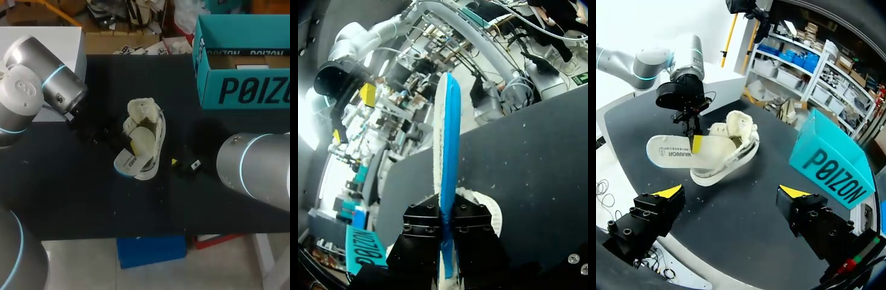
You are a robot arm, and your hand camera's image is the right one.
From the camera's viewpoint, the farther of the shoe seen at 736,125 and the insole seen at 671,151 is the shoe.
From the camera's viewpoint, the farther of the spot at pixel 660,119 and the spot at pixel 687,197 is the spot at pixel 660,119.
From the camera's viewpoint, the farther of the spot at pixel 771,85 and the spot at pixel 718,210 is the spot at pixel 771,85.
